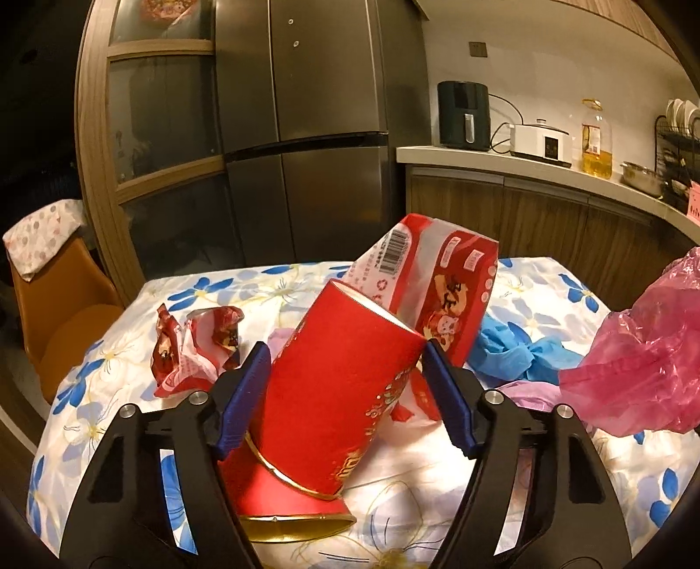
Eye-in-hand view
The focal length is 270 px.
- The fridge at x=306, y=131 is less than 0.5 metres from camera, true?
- No
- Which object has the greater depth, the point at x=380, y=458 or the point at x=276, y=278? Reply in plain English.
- The point at x=276, y=278 is further.
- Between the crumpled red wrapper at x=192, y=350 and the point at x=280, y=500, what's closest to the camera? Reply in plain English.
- The point at x=280, y=500 is closer.
